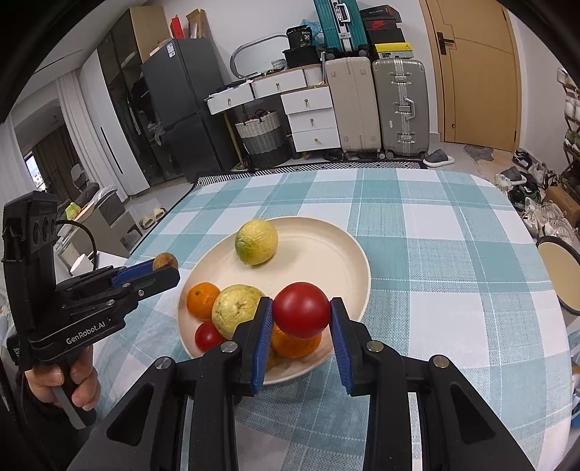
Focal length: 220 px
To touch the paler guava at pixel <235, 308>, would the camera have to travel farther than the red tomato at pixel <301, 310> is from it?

yes

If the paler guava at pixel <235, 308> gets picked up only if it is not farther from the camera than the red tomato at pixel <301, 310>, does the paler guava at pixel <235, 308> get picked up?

no

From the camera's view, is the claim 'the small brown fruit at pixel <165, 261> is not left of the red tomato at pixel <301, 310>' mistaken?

yes

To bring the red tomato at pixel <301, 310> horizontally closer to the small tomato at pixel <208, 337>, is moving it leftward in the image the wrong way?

no

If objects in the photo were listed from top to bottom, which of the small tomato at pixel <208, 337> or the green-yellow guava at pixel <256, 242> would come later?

the small tomato

